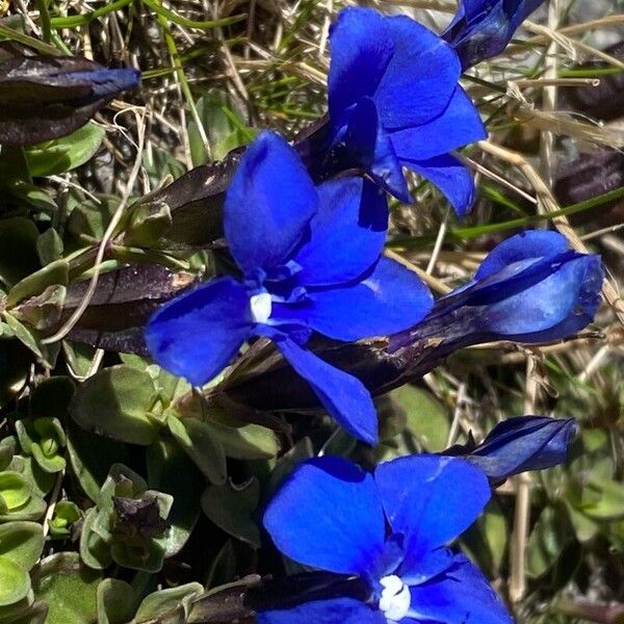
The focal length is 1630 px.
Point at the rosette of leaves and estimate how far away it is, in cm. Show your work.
Location: (167, 415)
Endpoints: (78, 388), (276, 455)
Size in pixels = √((276 - 78)² + (455 - 388)²) = 209 px
True size ≈ 1.8 cm
Depth = focal length × true size / size in pixels = 1630 × 1.8 / 209 = 14.0 cm
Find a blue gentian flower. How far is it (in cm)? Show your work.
Location: (293, 280)
Endpoints: (202, 384), (362, 180)
Size in pixels = √((362 - 202)² + (384 - 180)²) = 259 px
True size ≈ 1.9 cm
Depth = focal length × true size / size in pixels = 1630 × 1.9 / 259 = 12.0 cm
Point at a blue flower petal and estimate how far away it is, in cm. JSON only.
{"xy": [267, 204], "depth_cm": 11.5}
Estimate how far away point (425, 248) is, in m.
0.174
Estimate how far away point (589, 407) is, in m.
0.186
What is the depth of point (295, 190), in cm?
11.7
